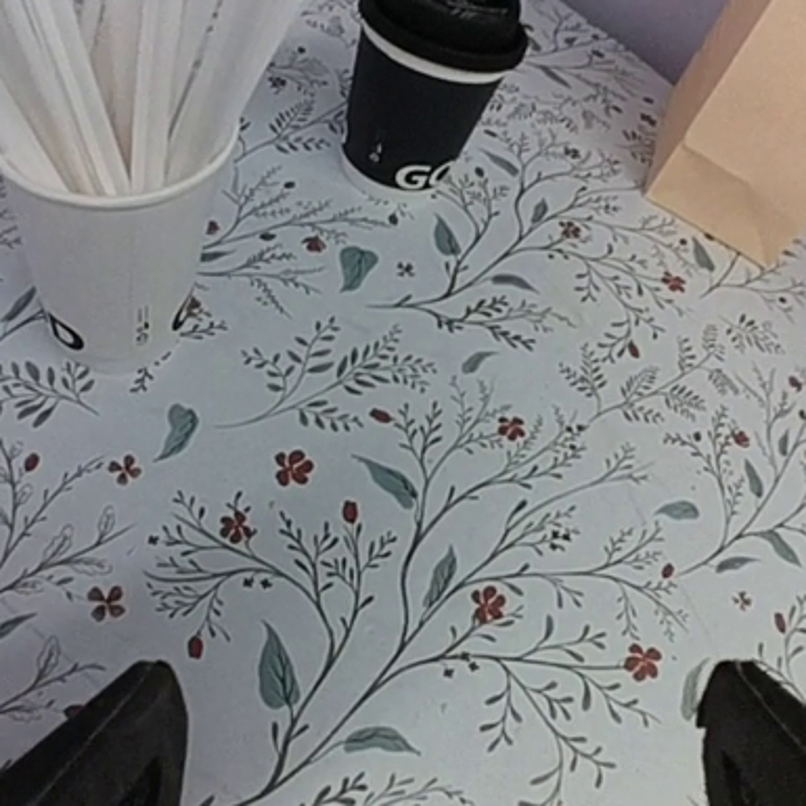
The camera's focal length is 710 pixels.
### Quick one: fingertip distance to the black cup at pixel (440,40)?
29.9cm

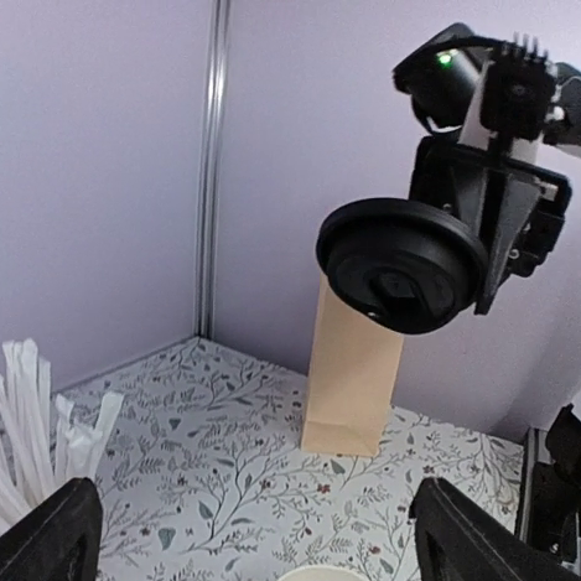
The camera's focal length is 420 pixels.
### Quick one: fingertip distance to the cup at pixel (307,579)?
24.4cm

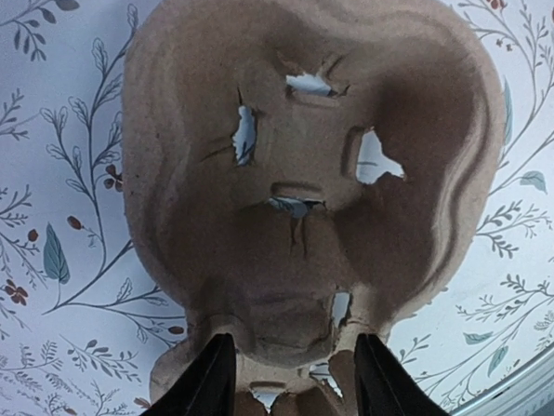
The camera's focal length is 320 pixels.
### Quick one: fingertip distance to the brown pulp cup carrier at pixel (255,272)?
2.9cm

